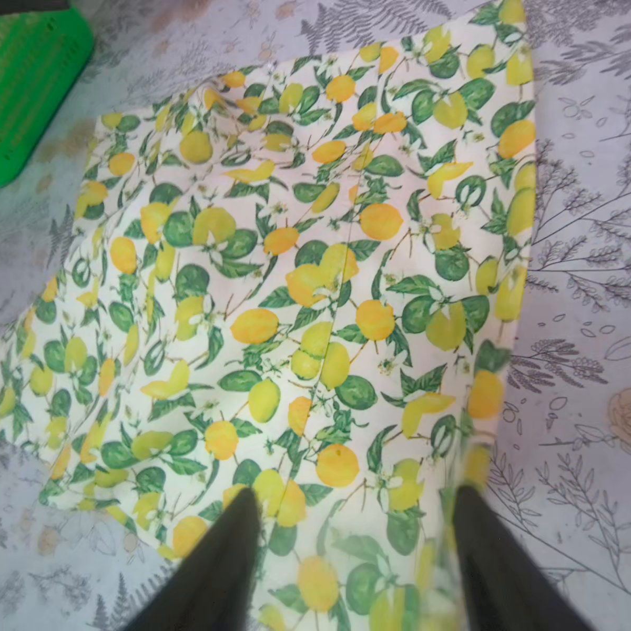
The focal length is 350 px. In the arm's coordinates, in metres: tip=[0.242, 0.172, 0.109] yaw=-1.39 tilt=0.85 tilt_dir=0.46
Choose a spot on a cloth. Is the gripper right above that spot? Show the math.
Cloth: pixel (296, 274)
Where the gripper would land: (410, 481)
Offset right in the image: about -0.059 m
Offset up in the image: about 0.102 m
Image right, in the arm's axes = (cos(yaw), sin(yaw)) = (cos(-1.39), sin(-1.39)) = (0.180, -0.984)
Image up, in the arm's axes = (-sin(yaw), cos(yaw)) = (0.984, 0.180)
Move = offset right * image right + offset up * image up = -0.059 * (0.180, -0.984) + 0.102 * (0.984, 0.180) = (0.090, 0.076) m
New position = tip + move = (0.242, 0.172) + (0.090, 0.076) = (0.332, 0.248) m
Length of the move = sqrt(0.090^2 + 0.076^2) = 0.118 m
Lined up (within 0.02 m)? 0.118 >= 0.02, so no
